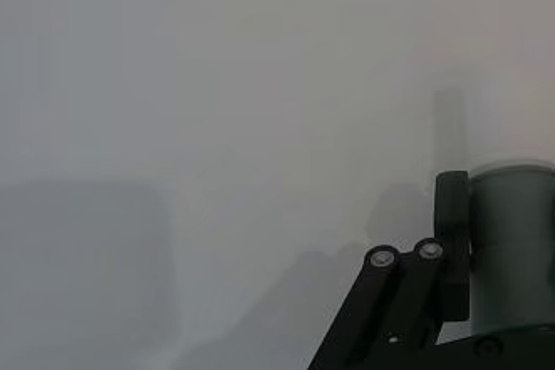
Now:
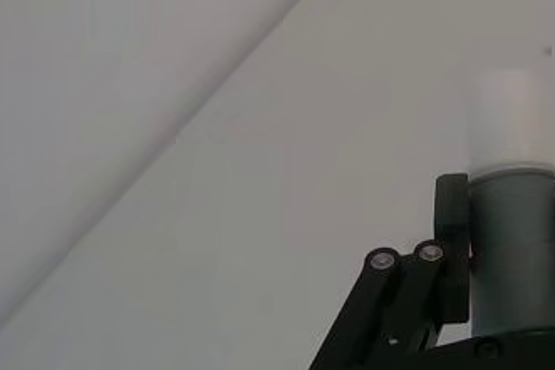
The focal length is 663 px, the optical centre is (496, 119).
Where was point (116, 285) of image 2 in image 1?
out of view
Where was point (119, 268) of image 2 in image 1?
out of view
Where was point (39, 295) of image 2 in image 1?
out of view
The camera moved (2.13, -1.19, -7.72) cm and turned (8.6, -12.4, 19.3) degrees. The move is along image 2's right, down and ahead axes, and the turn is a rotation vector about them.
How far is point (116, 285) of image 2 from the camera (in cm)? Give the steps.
Match in image 1: out of view, so can't triangulate
Estimated depth ≈ 37.5 cm
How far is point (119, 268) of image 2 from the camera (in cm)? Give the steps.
Match in image 1: out of view, so can't triangulate
Estimated depth ≈ 38.0 cm
